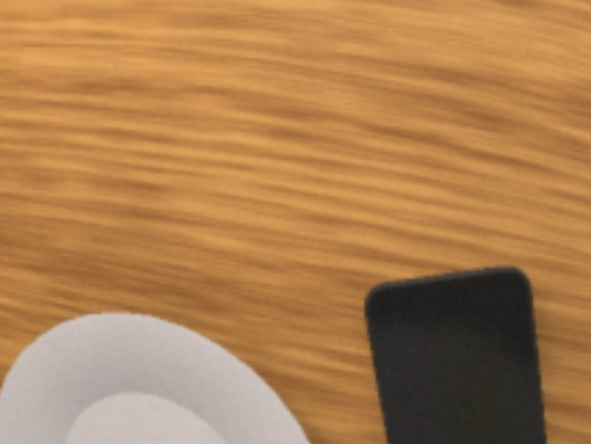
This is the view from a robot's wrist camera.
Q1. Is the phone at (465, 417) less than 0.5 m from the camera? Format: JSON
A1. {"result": true}

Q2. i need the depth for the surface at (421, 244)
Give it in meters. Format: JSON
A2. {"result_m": 0.251}

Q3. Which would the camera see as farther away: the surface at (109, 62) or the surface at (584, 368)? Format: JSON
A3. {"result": "surface at (109, 62)"}

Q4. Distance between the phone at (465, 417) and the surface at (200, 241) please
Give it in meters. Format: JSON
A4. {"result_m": 0.141}

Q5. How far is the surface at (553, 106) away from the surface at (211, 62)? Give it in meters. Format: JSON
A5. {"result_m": 0.151}

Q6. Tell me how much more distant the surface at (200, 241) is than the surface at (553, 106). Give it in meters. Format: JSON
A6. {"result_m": 0.036}

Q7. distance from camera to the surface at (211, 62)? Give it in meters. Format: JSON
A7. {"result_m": 0.268}

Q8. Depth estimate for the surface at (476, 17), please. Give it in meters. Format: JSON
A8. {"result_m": 0.242}

